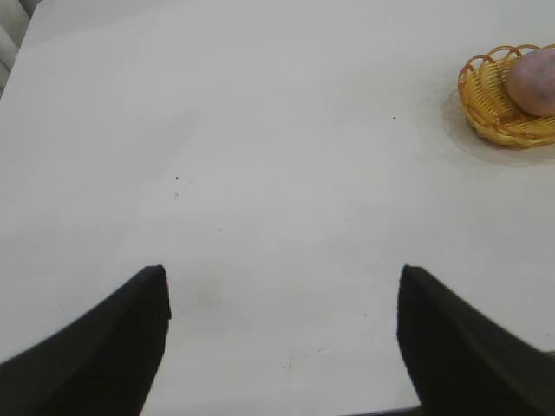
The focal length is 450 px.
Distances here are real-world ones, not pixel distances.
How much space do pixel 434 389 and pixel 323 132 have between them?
374 millimetres

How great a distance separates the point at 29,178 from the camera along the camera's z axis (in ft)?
1.401

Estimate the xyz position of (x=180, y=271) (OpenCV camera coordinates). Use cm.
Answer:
(-8.4, 6.2, 37.1)

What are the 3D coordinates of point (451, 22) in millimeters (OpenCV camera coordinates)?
(208, -215, 558)

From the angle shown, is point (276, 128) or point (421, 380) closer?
point (421, 380)

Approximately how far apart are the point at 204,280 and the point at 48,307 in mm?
122

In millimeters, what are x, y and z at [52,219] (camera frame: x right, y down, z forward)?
(-205, 21, 401)

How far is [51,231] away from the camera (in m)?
0.394

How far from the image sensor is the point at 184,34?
1.805 feet

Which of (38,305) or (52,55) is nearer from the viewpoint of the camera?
(38,305)

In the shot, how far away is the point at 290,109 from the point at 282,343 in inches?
9.70

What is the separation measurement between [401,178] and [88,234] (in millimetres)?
287

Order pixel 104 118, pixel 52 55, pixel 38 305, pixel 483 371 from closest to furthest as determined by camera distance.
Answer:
pixel 483 371
pixel 38 305
pixel 104 118
pixel 52 55

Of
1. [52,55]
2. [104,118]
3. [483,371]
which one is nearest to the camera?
[483,371]

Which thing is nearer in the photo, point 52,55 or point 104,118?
point 104,118

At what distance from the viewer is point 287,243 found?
1.263 feet

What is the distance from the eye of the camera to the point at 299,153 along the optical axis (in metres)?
0.441

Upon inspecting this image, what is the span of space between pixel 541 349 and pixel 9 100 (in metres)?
0.553

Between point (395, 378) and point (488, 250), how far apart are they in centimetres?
13.8

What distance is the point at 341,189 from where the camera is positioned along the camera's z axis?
41.7cm

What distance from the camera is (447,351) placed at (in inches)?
3.66

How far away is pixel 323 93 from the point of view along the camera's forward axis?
490mm

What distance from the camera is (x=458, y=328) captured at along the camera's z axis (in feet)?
0.292
